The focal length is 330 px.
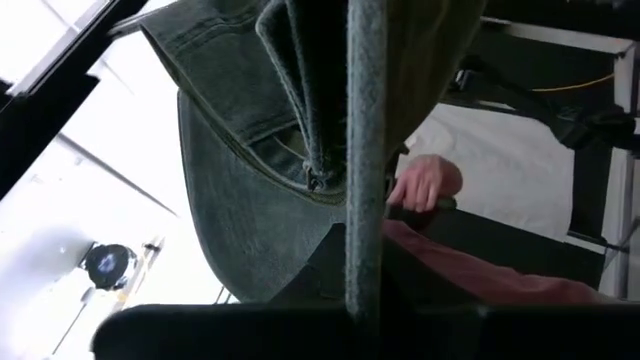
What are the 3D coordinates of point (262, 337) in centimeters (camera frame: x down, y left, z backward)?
(1.7, 0.6, -3.4)

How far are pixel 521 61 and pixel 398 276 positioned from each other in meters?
3.212

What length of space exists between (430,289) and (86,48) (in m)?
0.697

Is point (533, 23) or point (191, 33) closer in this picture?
point (191, 33)

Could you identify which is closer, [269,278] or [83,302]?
[269,278]

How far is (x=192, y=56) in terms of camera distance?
0.517ft

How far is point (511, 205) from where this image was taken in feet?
6.743

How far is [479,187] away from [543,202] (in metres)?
0.387

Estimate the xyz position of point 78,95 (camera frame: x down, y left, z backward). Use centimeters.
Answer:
(-15.0, 42.4, -55.3)

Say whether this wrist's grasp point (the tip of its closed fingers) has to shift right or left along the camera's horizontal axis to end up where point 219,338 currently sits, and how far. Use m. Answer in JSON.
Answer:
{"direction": "left", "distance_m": 0.021}

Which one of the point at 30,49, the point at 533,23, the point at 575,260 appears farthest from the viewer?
the point at 575,260

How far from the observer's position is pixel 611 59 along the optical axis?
98.21 inches

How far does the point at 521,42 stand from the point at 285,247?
3335 mm

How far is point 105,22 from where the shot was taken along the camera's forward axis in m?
0.566

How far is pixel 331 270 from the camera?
0.233 ft

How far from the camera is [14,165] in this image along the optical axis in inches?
20.55

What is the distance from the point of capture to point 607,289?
5.788 feet

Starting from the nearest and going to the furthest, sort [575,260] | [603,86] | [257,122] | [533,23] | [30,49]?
1. [257,122]
2. [533,23]
3. [30,49]
4. [575,260]
5. [603,86]

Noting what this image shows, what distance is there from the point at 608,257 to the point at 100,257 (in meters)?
3.117

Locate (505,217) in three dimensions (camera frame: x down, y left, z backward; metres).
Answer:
(0.228, -1.169, -2.026)

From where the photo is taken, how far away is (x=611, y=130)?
63.1cm

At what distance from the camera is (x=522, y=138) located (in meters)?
2.287

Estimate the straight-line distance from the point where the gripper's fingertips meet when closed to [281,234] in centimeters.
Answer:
6.1

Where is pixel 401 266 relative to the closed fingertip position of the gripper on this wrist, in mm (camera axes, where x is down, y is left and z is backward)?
(1, -8, 37)

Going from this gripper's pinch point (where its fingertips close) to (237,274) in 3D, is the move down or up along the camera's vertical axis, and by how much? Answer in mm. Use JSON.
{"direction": "down", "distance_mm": 30}

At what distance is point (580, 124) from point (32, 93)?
3.250 feet

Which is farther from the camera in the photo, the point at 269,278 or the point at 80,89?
the point at 80,89
